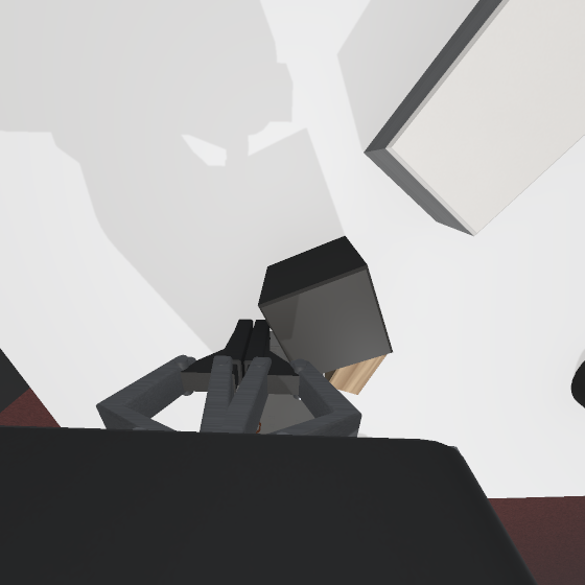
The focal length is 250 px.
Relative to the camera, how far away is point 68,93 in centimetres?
10.3

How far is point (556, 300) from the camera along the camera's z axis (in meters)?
0.15

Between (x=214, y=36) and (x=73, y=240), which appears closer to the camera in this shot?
(x=214, y=36)

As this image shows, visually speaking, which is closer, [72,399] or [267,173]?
[267,173]

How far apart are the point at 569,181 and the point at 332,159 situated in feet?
0.38

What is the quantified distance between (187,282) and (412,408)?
0.623 ft

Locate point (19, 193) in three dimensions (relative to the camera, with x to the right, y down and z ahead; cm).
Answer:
(-13.4, -4.9, 12.1)

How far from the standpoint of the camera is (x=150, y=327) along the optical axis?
6.19 inches

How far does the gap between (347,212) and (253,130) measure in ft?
0.19

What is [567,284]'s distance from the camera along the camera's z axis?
0.14 meters

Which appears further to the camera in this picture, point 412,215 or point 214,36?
point 412,215

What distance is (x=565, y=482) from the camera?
24.2 centimetres

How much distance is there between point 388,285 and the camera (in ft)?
0.47

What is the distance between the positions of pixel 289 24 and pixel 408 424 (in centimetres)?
25.6

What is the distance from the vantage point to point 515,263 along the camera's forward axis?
137 millimetres

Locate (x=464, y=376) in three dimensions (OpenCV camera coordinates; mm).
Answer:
(124, 61, 177)

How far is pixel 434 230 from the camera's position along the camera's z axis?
0.13 m
